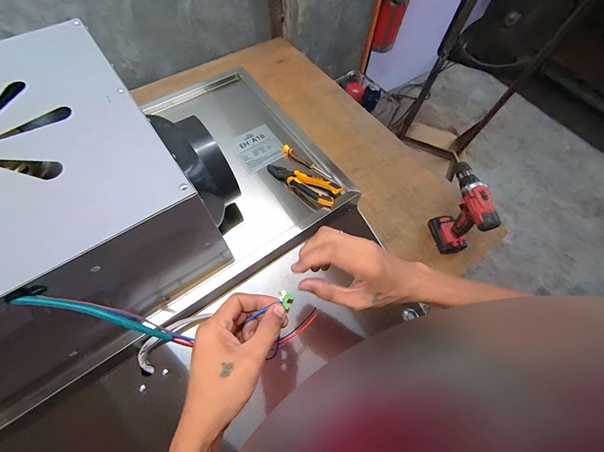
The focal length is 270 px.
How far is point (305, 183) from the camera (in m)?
0.533
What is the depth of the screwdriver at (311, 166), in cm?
58.2
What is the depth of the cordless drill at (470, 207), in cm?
72.7
